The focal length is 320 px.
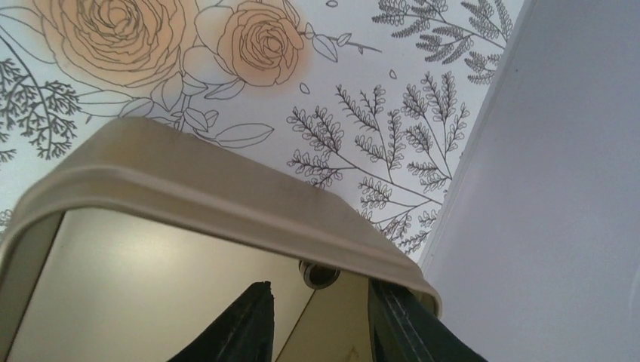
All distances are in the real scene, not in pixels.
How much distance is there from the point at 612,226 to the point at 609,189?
1.7 cm

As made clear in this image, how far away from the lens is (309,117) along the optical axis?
0.12 metres

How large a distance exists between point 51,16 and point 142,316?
10.0cm

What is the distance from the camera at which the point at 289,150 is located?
0.406 feet

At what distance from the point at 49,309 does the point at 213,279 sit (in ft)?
0.17

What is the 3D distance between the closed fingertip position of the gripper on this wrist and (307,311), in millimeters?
59

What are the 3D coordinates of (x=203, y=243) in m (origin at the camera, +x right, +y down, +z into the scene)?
(-0.043, 0.022, 0.119)

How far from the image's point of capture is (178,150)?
86mm

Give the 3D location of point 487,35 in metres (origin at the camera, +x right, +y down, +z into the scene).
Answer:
(0.072, -0.065, 0.140)

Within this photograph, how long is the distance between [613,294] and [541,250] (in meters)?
0.03

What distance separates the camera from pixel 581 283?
15.3 centimetres

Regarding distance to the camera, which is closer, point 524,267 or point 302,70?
point 302,70

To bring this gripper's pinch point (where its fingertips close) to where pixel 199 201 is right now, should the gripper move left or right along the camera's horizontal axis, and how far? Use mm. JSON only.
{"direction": "left", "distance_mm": 27}

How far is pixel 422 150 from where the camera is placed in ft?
0.49

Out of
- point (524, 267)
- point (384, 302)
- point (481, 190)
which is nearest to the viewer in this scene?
point (384, 302)

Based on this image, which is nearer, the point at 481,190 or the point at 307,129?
the point at 307,129

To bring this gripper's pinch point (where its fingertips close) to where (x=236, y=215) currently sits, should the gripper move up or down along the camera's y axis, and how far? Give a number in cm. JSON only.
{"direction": "up", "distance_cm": 2.7}

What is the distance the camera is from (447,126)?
149 millimetres

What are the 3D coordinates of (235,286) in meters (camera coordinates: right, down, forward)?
(-0.035, 0.042, 0.131)

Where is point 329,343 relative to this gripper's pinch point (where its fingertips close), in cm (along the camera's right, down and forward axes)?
(0.1, 3.0, 3.4)

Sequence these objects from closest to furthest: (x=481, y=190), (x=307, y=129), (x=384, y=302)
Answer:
(x=384, y=302) < (x=307, y=129) < (x=481, y=190)

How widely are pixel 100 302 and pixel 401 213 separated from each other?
4.99 inches

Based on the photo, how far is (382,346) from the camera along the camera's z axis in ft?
0.28

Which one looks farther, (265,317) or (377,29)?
(377,29)

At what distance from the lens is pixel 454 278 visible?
8.00 inches

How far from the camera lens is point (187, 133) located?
10.7 centimetres
